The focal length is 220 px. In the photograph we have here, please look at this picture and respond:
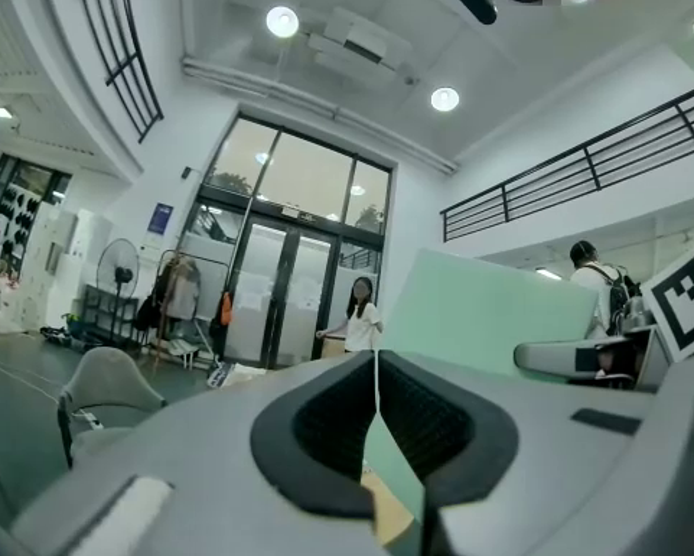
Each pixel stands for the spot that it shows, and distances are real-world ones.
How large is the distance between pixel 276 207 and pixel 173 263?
1.725 m

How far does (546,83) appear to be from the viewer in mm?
1843

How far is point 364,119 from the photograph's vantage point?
3.277m

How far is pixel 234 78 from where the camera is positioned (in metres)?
2.626

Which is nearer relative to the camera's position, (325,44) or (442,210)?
(325,44)

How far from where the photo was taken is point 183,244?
2.971 metres

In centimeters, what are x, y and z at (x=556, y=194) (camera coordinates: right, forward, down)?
(288.8, 207.5, -107.0)

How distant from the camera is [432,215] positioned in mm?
4142

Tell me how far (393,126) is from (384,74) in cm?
133.4

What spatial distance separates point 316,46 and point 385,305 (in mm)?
4423

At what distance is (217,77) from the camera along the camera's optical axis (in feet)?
8.372

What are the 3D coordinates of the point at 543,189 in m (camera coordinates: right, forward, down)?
(2.835, 2.252, -1.196)

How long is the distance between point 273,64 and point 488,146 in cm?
467.3

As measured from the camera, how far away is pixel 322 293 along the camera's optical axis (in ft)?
11.729

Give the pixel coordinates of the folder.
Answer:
(498, 309)

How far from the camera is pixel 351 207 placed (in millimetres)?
3917

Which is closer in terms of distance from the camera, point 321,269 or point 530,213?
point 530,213
